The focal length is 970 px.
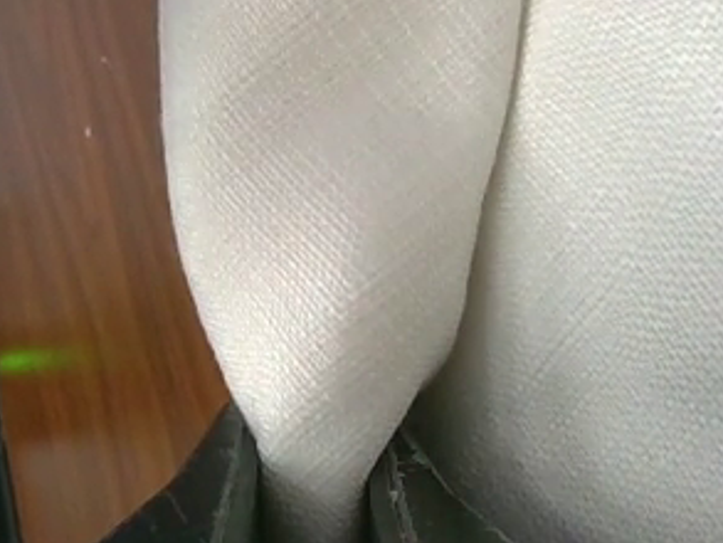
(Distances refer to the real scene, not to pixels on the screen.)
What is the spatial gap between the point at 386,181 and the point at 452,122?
0.011 metres

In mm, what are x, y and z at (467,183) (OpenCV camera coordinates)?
(13, -11, 122)

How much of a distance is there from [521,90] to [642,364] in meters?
0.037

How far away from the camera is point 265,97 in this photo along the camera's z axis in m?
0.117

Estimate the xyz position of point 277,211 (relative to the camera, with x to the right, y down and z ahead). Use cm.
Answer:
(-1.0, -0.7, 11.8)

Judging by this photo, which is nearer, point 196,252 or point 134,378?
point 196,252

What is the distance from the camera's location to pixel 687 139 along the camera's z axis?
10.2cm

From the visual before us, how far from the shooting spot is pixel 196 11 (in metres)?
0.121

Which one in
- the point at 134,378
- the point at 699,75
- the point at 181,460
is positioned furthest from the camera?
the point at 134,378

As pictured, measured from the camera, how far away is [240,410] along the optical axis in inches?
4.86

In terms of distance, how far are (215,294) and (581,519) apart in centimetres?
5.3

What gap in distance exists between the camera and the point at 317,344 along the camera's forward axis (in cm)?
11.7

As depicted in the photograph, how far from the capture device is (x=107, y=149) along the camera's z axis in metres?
0.280

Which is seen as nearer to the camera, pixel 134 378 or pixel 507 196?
pixel 507 196

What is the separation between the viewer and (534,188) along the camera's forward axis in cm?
12.0

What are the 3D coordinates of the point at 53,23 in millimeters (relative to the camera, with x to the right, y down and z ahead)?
(-105, -85, 331)

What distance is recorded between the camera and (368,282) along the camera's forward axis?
0.384 feet

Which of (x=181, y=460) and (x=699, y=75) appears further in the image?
(x=181, y=460)

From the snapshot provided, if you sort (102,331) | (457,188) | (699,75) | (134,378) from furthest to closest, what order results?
(102,331), (134,378), (457,188), (699,75)

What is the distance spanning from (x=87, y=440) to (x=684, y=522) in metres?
0.242

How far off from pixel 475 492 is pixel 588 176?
0.047 meters

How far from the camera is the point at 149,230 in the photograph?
0.251 meters

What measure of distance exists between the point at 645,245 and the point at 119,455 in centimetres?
20.8
